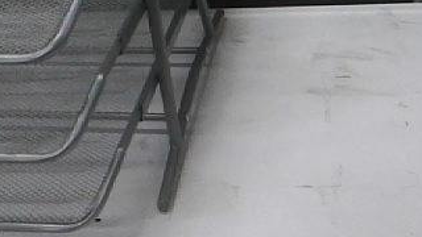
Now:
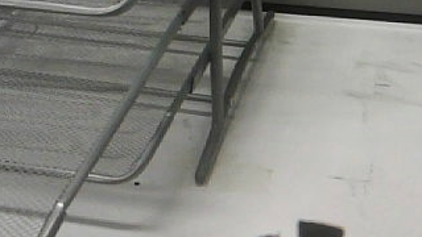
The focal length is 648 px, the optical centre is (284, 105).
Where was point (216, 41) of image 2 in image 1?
[162, 61]
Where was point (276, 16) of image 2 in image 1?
[226, 12]
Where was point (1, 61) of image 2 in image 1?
out of view
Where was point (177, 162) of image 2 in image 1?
[138, 190]
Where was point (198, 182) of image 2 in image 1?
[162, 210]
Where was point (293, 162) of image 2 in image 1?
[259, 174]
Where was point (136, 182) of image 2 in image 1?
[97, 218]
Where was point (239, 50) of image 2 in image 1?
[191, 57]
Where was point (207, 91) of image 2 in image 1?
[161, 110]
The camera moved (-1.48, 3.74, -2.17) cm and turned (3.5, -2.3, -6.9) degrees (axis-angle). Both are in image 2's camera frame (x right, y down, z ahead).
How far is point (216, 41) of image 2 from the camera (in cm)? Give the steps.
Match in image 1: (162, 61)
Lens distortion: small
Without the rotation = (162, 61) rotated by (-3.5, 2.3, 6.9) degrees = (193, 88)
Disparity in y = 88 − 41 = 47 px
Pixels from centre = 88 − 105 = -17 px
Depth = (focal length × move down − pixels from centre × move ahead) / disparity = (648 × 3.74 − (-17) × (-2.17)) / 47 = (2423.52 − 36.89) / 47 = 2386.63 / 47 = 50.8 cm
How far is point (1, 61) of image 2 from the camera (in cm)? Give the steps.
Match in image 1: out of view, so can't triangulate
Estimated depth ≈ 62.7 cm
